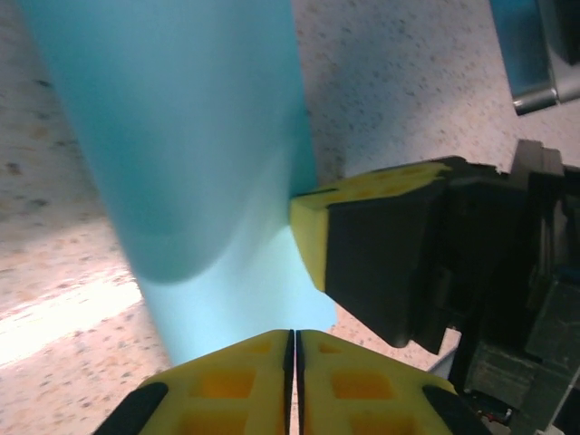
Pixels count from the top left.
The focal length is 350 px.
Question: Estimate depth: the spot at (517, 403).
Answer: 0.081 meters, roughly.

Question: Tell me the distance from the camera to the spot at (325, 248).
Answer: Roughly 0.128 meters.

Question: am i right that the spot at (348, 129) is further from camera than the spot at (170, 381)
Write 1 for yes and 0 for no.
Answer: 1

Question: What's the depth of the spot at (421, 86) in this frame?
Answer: 0.183 meters.

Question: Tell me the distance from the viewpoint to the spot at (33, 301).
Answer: Roughly 0.113 meters from the viewpoint.

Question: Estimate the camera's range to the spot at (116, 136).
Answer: 0.112 meters, roughly.

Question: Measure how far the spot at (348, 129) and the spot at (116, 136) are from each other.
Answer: Close to 0.099 meters.

